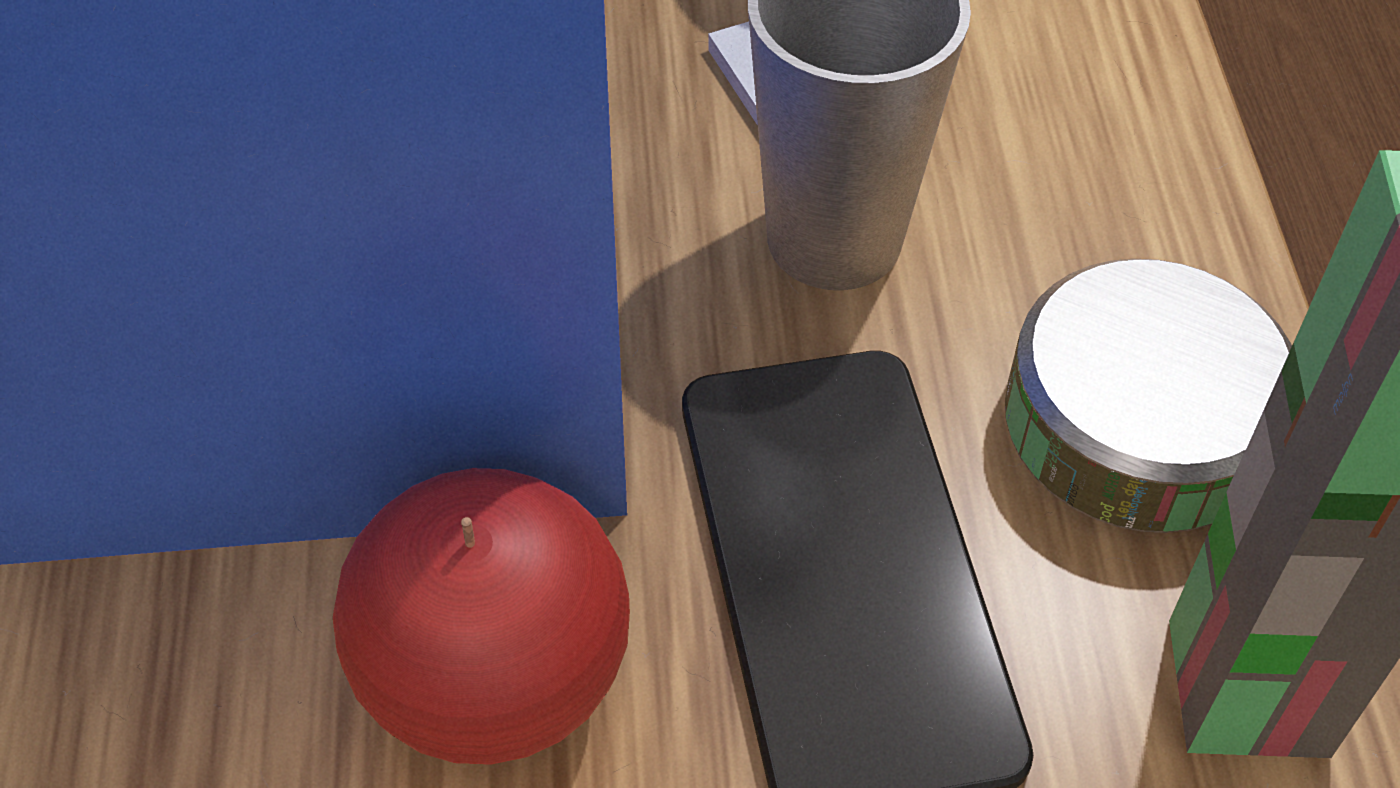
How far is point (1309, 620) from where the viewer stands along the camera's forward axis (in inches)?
17.08

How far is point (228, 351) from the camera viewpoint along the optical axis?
18.08 inches

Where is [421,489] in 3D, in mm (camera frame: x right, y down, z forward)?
(-73, 25, 468)

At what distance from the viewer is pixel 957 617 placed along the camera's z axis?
51.1 centimetres

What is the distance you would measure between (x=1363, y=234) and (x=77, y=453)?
1.095 ft

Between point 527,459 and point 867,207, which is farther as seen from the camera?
point 867,207

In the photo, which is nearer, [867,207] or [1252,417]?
[1252,417]

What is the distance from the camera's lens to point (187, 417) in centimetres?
48.0

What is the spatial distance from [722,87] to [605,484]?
190 mm

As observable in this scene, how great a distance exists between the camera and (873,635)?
1.665 ft

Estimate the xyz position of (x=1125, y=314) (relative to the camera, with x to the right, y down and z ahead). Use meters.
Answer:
(0.130, -0.024, 0.544)

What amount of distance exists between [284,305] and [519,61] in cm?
10.0

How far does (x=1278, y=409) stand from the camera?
0.423 metres

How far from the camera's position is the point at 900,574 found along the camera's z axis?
0.520 m

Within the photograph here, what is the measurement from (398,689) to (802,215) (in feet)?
0.678

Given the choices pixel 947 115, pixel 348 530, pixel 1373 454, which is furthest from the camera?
pixel 947 115

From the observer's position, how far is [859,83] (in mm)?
505
